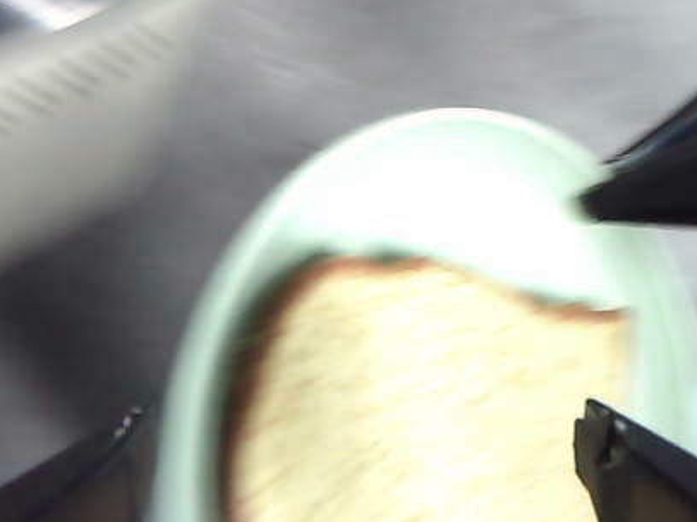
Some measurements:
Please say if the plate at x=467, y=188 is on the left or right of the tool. right
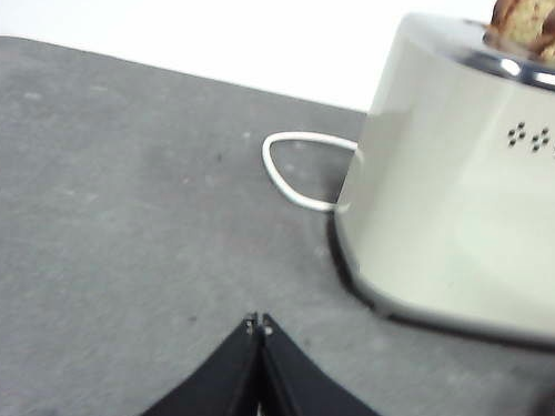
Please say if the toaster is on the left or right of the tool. right
